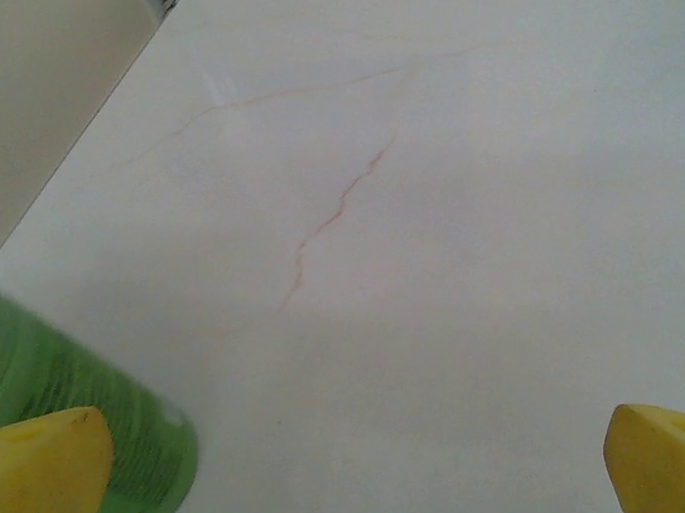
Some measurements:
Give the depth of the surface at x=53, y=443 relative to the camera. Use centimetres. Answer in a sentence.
The range from the camera to the surface at x=53, y=443 is 8.0 cm.
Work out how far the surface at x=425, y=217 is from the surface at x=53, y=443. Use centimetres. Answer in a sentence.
The segment joining the surface at x=425, y=217 and the surface at x=53, y=443 has a length of 16.5 cm.
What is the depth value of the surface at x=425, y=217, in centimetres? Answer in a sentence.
The estimated depth of the surface at x=425, y=217 from the camera is 21.5 cm.
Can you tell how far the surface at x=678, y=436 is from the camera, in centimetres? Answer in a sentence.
The estimated depth of the surface at x=678, y=436 from the camera is 7.5 cm.
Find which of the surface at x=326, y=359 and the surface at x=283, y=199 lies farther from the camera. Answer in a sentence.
Between the surface at x=326, y=359 and the surface at x=283, y=199, the more distant from the lens is the surface at x=283, y=199.
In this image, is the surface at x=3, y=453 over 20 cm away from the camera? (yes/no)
no
